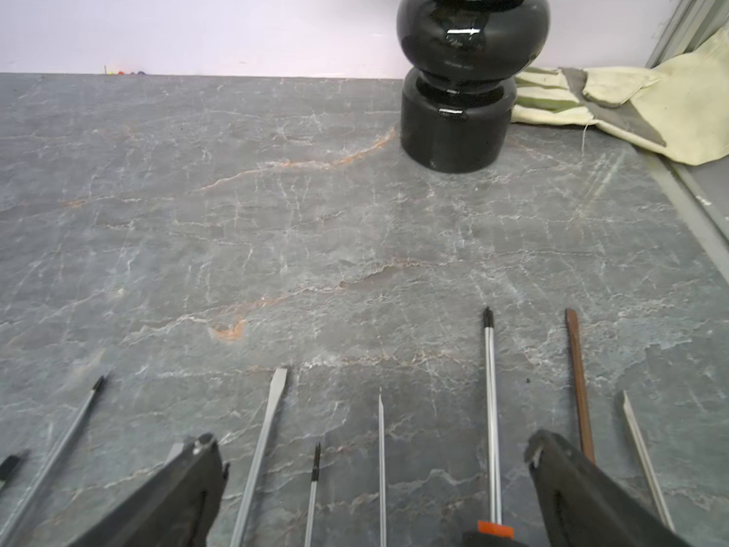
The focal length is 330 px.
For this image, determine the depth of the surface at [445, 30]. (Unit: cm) 20.6
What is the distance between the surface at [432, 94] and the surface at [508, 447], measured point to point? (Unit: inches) 8.7
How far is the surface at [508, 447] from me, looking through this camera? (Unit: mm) 153
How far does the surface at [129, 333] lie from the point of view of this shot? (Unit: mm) 193
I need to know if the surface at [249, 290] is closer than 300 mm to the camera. yes
